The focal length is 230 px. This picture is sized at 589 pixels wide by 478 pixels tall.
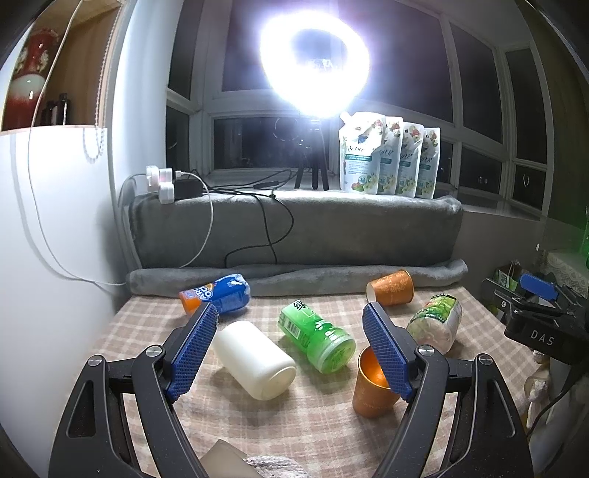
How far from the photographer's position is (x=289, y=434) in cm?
19.6

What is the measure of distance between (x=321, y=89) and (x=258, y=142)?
753mm

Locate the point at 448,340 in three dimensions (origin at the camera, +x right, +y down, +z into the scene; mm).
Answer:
(231, 140, 251)

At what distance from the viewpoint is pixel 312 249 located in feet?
1.605

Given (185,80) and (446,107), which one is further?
(446,107)

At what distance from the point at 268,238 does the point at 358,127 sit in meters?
0.380

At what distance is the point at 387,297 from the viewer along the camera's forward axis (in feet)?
1.325

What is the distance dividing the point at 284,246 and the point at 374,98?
1128 mm

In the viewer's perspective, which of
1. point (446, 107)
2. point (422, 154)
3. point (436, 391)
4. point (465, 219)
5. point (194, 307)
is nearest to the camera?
point (436, 391)

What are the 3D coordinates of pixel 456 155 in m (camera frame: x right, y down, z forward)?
(1.140, -0.612, 1.162)

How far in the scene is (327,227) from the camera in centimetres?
47.4

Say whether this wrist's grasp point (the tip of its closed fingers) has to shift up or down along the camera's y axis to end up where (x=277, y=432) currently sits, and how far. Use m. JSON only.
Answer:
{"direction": "down", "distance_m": 0.186}

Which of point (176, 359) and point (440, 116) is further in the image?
point (440, 116)

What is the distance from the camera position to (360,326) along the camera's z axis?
38.5 centimetres

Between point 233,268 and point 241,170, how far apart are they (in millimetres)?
849

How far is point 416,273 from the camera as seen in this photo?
468mm

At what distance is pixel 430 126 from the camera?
3.590 feet

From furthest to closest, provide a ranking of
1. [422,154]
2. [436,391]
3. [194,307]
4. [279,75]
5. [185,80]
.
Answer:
[185,80]
[422,154]
[279,75]
[194,307]
[436,391]

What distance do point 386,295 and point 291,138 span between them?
102.6 centimetres

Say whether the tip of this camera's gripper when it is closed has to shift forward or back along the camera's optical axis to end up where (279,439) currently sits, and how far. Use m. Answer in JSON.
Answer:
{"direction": "forward", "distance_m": 0.058}

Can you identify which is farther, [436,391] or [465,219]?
[465,219]

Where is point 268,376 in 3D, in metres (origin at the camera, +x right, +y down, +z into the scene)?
(-0.024, 0.147, 0.222)

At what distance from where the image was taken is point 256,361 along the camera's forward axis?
0.771 feet

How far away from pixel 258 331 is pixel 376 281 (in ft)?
0.842

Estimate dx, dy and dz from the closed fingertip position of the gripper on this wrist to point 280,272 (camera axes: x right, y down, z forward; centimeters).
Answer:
(-2.1, 2.5, 34.9)

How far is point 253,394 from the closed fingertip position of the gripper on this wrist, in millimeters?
175

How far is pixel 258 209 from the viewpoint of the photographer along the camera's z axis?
45.1 cm
